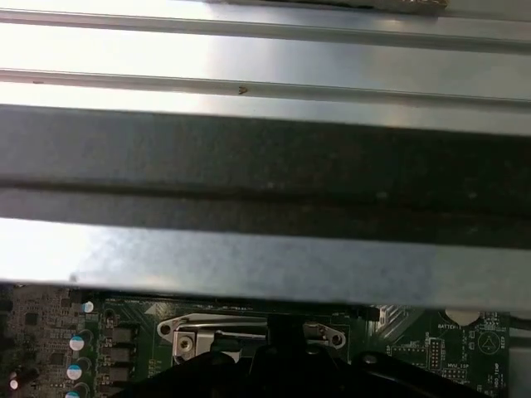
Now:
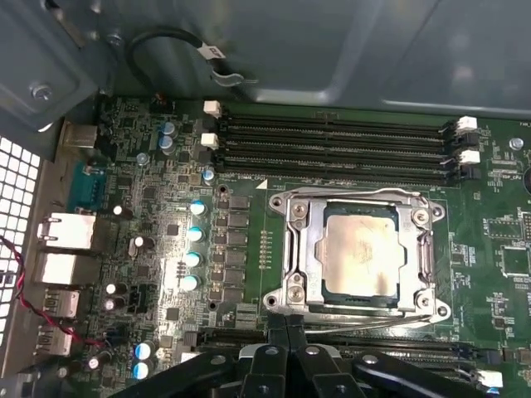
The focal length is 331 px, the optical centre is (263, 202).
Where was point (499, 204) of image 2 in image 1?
[406, 330]
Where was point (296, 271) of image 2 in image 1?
out of view
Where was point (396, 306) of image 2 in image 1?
out of view
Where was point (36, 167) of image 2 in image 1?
out of view
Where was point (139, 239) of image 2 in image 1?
[14, 382]
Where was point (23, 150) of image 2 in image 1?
out of view
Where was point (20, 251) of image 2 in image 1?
out of view
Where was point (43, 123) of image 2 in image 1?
out of view
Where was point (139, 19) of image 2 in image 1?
out of view
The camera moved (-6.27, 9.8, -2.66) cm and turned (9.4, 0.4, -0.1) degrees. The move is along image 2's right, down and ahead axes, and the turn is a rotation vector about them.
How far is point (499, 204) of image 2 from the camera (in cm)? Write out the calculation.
Match in image 1: (406, 330)
Lens distortion: small
Corrected for the turn = (406, 330) rotated by (-9.4, -0.4, 0.1) degrees = (415, 397)
Shift in y = 397 − 204 = 193 px
Pixels from centre = 397 − 202 = 195 px
Depth = (focal length × move down − pixels from centre × move ahead) ÷ shift = (331 × 9.8 − 195 × (-2.66)) ÷ 193 = (3243.8 − (-518.7)) ÷ 193 = 3762.5 ÷ 193 = 19.5 cm
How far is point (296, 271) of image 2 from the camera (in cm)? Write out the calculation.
Match in image 1: out of view, so can't triangulate
Depth ≈ 18.0 cm
